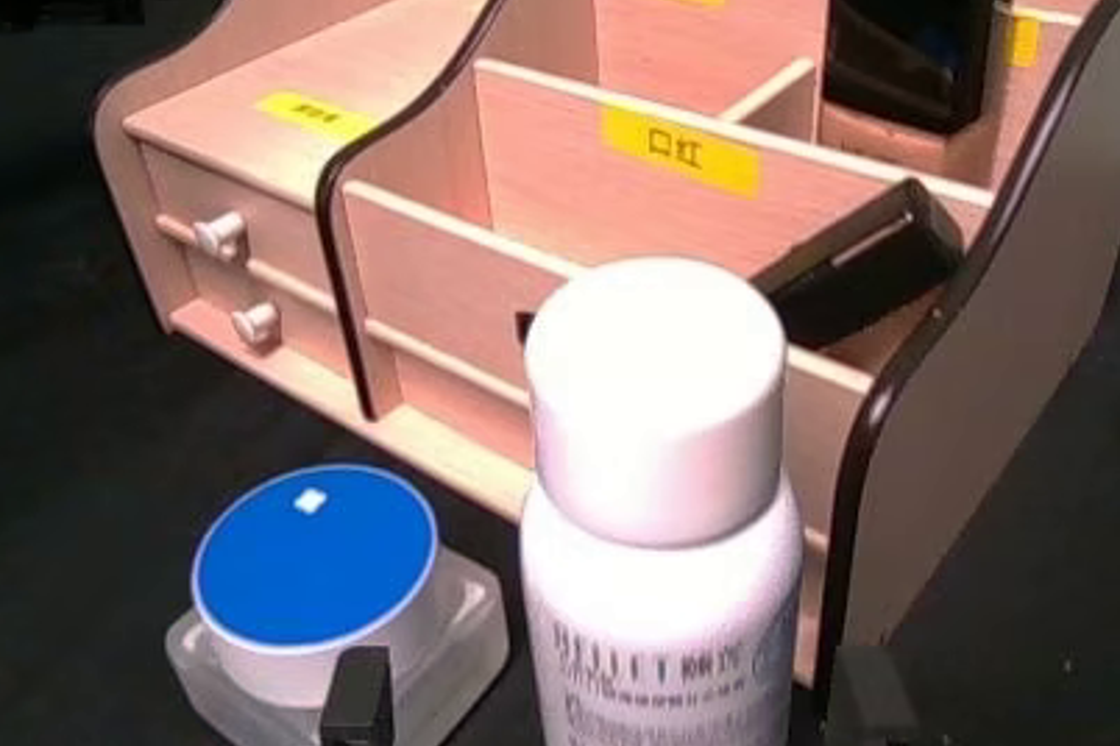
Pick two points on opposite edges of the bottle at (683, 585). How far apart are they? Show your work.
True size ~ 4.0 cm
Opposite edges: (525, 585), (798, 585)
Apparent size = 798 - 525 = 273 px
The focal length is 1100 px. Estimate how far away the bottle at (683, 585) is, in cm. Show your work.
Depth = focal length * true size / apparent size = 1100 * 4.0 / 273 = 16.1 cm
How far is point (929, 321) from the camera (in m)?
0.220
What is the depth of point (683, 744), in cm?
16.6
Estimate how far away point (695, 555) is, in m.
0.149
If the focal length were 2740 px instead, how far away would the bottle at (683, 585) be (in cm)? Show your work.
Depth = focal length * true size / apparent size = 2740 * 4.0 / 273 = 40.1 cm
